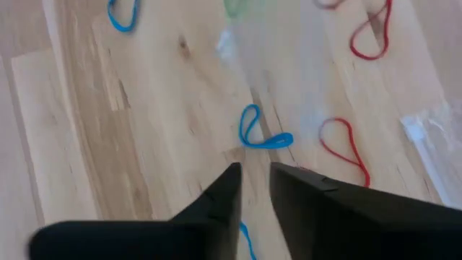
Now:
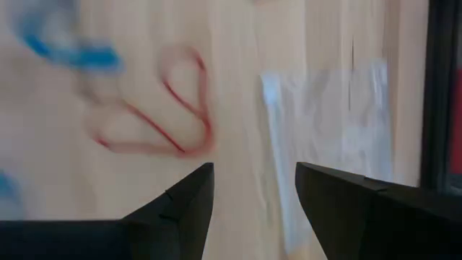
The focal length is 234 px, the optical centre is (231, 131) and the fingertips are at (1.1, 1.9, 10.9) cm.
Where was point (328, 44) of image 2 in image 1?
out of view
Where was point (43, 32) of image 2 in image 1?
[247, 133]
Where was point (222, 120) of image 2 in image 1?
[377, 165]
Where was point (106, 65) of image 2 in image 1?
[282, 143]
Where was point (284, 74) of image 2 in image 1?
[422, 110]
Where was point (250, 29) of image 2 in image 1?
[381, 85]
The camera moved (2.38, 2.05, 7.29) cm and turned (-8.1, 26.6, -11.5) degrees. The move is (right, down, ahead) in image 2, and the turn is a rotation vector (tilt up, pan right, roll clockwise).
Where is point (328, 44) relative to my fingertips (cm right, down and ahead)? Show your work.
In image 1: out of view, so can't triangulate
Depth by eye ~ 21.7 cm
Right of the camera = (x - centre x) * depth / focal length = (328 - 231) * 21.7 / 234 = 9.0 cm
Down from the camera = (y - centre y) * depth / focal length = (44 - 131) * 21.7 / 234 = -8.1 cm
From the fingertips = (right, down, depth) - fingertips = (9.0, -8.1, 21.7) - (1.1, 1.9, 10.9) = (7.9, -10.0, 10.8) cm
Between the fingers? no
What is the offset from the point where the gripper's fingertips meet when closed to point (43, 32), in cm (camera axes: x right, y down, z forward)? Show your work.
In image 1: (247, 133)
Lens distortion: small
Without the rotation = (247, 133) rotated by (8.1, -26.6, 11.5) degrees = (136, 90)
Shift in x = 136 - 43 = 93 px
Pixels from centre = 136 - 231 = -95 px
Depth = (focal length * move right - pixels from centre * move ahead) / shift = (234 * 2.38 - (-95) * 7.29) / 93 = (556.92 - (-692.55)) / 93 = 1249.47 / 93 = 13.4 cm
Right of the camera ~ -10.9 cm
Down from the camera ~ -5.8 cm
From the fingertips = (right, down, depth) - fingertips = (-10.9, -5.8, 13.4) - (1.1, 1.9, 10.9) = (-12.0, -7.7, 2.5) cm
Between the fingers? no
